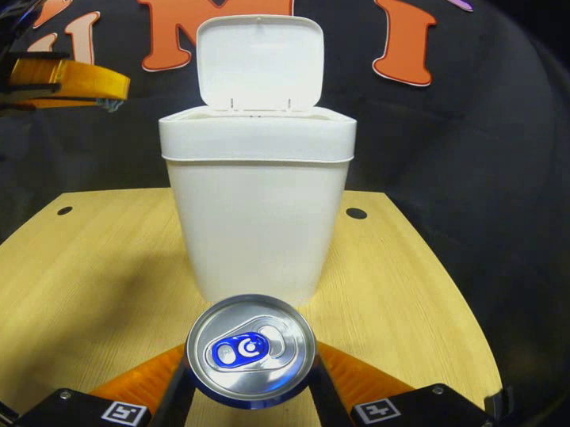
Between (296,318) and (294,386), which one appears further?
(296,318)

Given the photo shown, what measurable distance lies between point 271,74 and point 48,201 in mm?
858

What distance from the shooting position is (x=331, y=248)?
1.597 ft

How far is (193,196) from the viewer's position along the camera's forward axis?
0.844 ft

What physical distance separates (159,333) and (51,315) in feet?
0.71

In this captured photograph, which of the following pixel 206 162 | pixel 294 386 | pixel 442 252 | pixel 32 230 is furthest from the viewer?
pixel 442 252

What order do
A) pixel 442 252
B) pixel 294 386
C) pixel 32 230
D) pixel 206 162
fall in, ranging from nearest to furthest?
pixel 294 386
pixel 206 162
pixel 32 230
pixel 442 252

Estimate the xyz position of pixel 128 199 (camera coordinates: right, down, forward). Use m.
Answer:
(-0.416, -0.053, 0.585)

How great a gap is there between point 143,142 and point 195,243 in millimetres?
415

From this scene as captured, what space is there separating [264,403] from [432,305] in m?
0.39

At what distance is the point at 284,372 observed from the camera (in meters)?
0.10

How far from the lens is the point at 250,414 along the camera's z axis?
0.645 feet

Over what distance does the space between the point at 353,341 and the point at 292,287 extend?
0.13 m

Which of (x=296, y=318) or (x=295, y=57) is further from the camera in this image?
(x=295, y=57)

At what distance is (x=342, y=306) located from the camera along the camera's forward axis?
1.187 feet

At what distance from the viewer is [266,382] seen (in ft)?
0.31

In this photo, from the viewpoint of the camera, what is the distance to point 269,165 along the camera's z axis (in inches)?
9.35

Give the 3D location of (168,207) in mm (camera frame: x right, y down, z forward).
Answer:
(-277, -20, 561)

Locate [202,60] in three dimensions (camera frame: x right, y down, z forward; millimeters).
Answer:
(-111, -271, 306)

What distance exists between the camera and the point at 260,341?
4.23 inches

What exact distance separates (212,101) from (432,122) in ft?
1.71

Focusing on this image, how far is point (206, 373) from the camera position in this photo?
0.09 metres

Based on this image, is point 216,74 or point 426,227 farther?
point 426,227
